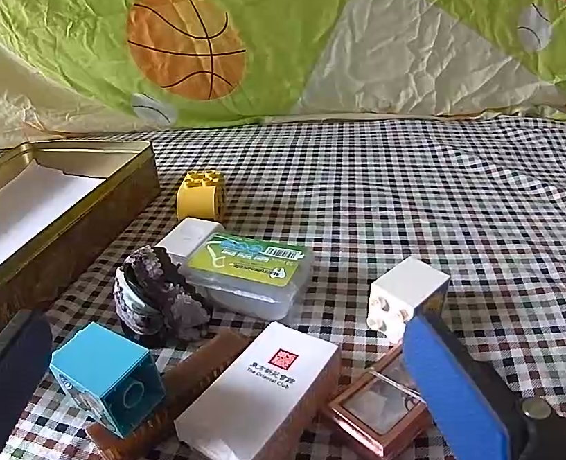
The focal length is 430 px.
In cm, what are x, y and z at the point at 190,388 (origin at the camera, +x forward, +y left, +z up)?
(18.9, 4.2, -7.6)

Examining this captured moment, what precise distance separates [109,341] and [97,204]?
17.8 cm

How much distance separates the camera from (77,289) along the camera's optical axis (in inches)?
11.15

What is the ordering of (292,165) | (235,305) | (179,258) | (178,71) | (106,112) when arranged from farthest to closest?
1. (106,112)
2. (178,71)
3. (292,165)
4. (179,258)
5. (235,305)

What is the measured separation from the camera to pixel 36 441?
175mm

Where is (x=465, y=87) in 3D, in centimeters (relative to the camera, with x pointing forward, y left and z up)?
(52.0, -25.4, 18.6)

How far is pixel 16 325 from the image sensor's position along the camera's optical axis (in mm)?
89

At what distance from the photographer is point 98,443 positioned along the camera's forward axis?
0.161 meters

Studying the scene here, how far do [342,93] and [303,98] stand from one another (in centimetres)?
5.3

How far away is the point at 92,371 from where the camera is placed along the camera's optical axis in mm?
155

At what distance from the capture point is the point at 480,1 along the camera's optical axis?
459 mm

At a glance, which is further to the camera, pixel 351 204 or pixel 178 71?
pixel 178 71

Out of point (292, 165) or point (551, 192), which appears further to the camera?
point (292, 165)

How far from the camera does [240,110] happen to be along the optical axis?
555 mm

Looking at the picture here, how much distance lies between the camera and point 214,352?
20.6 cm

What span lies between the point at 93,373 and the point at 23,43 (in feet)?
1.828

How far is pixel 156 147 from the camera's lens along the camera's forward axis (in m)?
0.535

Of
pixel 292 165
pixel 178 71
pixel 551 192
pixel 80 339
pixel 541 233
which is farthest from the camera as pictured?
pixel 178 71

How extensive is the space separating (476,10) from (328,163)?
0.297m

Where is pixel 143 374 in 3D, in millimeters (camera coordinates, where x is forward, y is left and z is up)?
(164, 56, -61)

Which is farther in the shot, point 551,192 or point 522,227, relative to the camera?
point 551,192

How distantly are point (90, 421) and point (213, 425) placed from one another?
7.7cm

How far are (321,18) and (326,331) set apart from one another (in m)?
0.398
